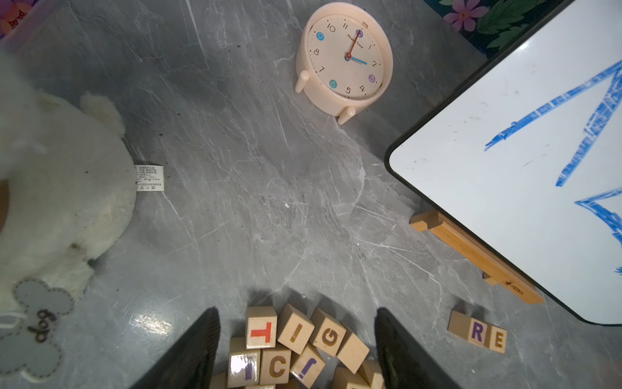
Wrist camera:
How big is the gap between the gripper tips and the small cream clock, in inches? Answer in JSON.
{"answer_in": 11.2}

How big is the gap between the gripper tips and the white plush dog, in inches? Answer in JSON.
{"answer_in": 6.5}

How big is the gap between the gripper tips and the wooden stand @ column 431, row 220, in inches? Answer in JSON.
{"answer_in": 9.5}

